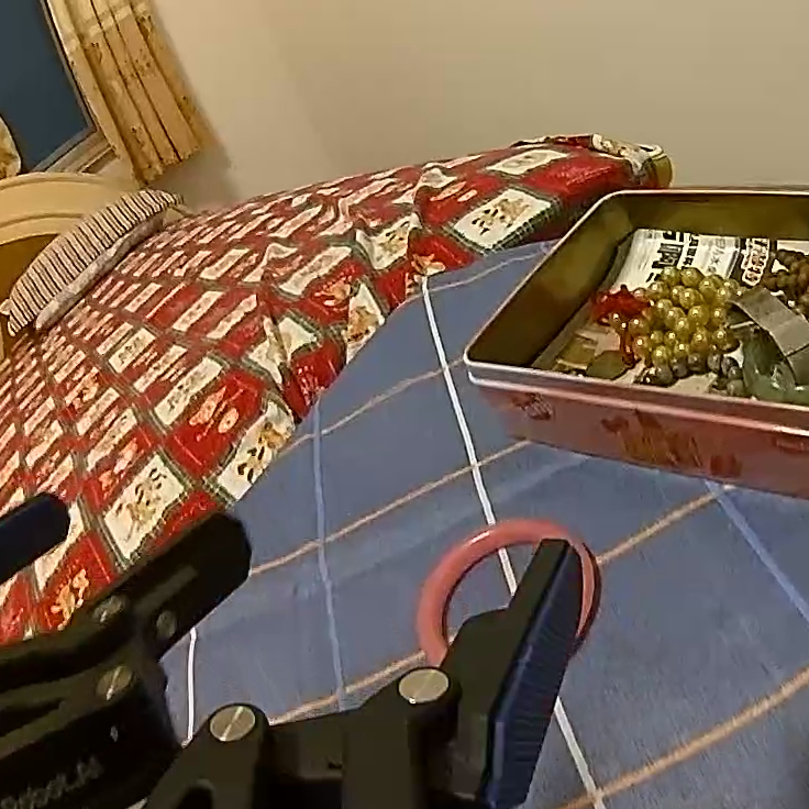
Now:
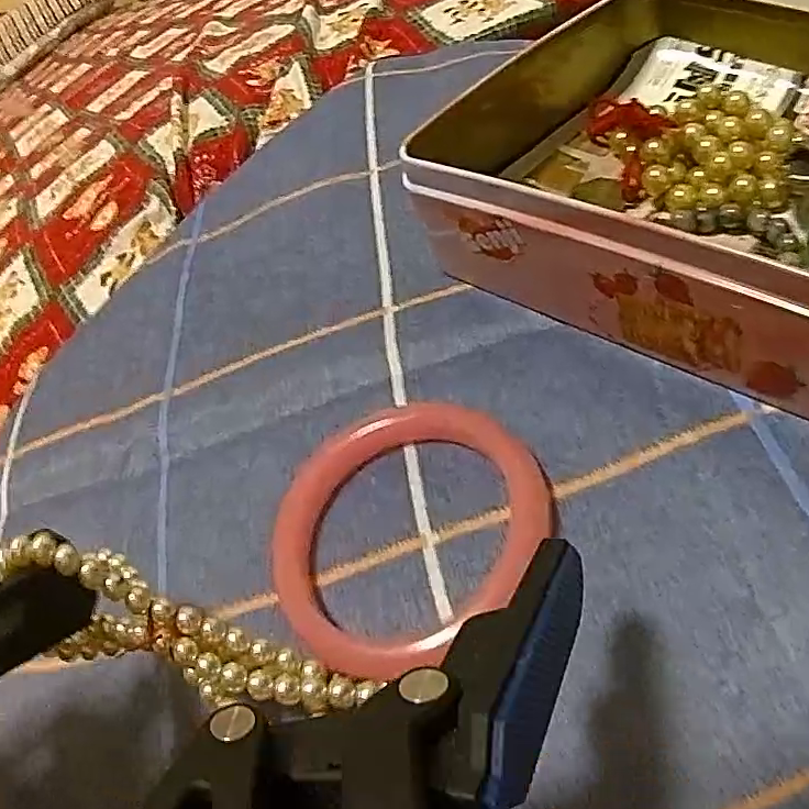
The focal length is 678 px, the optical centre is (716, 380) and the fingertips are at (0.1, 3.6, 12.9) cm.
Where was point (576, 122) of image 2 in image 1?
[585, 310]
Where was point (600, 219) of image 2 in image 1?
[594, 386]
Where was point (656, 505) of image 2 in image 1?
[659, 560]
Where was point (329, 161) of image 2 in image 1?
[410, 366]
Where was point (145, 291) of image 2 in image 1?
[285, 477]
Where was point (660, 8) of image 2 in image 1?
[630, 210]
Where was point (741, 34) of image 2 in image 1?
[692, 217]
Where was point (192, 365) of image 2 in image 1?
[336, 522]
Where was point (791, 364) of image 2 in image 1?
[732, 454]
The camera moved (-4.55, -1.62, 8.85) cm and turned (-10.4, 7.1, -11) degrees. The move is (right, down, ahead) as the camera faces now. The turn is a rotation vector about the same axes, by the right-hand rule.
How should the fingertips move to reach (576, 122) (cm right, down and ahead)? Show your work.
Same point in image 1: (585, 310)
Lens distortion: too large to triangulate
Depth ≈ 26.2 cm
Right of the camera ≈ -5.8 cm
Down from the camera ≈ -10.7 cm
From the fingertips = (right, down, depth) − fingertips = (-5.8, -10.7, 26.2) − (0.1, 3.6, 12.9) = (-5.9, -14.3, 13.3) cm
Between the fingers? no
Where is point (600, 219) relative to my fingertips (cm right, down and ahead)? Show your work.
Same point in image 1: (594, 386)
Lens distortion: small
With the camera's turn undone = (594, 386) rotated by (10.4, -7.1, 11) degrees = (515, 227)
Parallax in x = 515 − 600 = -85 px
Pixels from centre = 515 − 716 = -201 px
Depth = (focal length × move right − pixels from centre × move ahead) ÷ parallax = (678 × (-4.55) − (-201) × 8.85) ÷ (-85) = (-3084.9 − (-1778.85)) ÷ (-85) = -1306.05 ÷ (-85) = 15.4 cm
Right of the camera = (x − centre x) × depth ÷ focal length = (600 − 716) × 15.4 ÷ 678 = -2.6 cm
Down from the camera = (y − centre y) × depth ÷ focal length = (219 − 380) × 15.4 ÷ 678 = -3.7 cm
From the fingertips = (right, down, depth) − fingertips = (-2.6, -3.7, 15.4) − (0.1, 3.6, 12.9) = (-2.7, -7.3, 2.5) cm
Between the fingers? no
